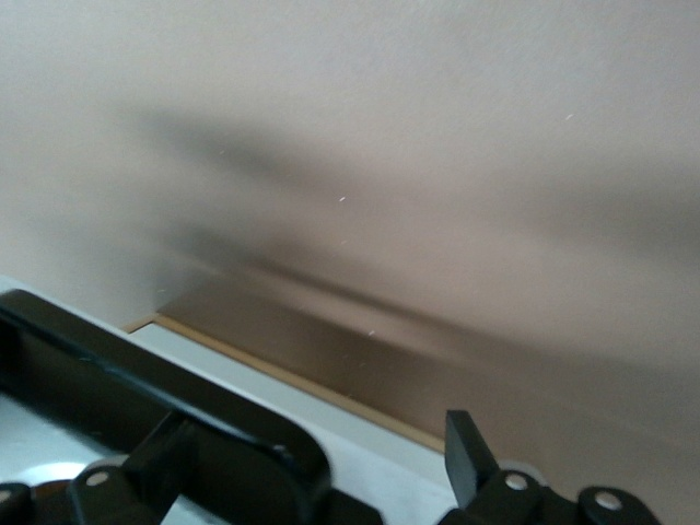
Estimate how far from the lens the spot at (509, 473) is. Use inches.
roughly 4.2 in
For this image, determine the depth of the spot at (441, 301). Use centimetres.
roughly 25.9 cm
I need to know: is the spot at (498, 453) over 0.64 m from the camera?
nope
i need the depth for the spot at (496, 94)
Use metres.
roughly 0.208 m
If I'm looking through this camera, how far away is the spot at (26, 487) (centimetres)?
roughly 10.5 cm
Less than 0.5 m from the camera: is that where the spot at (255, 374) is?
yep
